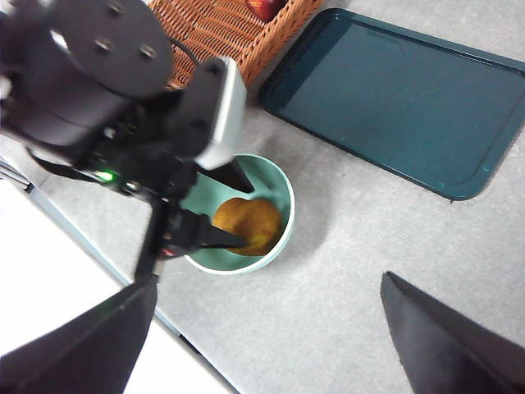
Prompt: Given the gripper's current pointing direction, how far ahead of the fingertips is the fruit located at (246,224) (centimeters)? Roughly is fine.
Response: Approx. 21 centimeters

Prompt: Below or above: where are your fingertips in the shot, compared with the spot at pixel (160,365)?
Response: Above

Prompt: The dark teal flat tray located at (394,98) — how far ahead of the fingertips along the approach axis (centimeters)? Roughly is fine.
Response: Approx. 31 centimeters

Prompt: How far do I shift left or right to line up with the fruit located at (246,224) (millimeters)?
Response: Left: 22 millimeters

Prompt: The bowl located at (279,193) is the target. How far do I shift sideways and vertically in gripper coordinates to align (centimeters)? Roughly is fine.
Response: Right: 1 centimeter, down: 6 centimeters

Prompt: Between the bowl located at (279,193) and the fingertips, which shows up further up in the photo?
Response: The bowl located at (279,193)

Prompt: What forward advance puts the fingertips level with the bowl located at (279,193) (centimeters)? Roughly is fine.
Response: Approx. 24 centimeters

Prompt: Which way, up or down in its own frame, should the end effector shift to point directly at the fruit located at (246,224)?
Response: Down

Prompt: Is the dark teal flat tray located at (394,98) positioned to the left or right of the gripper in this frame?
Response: Right

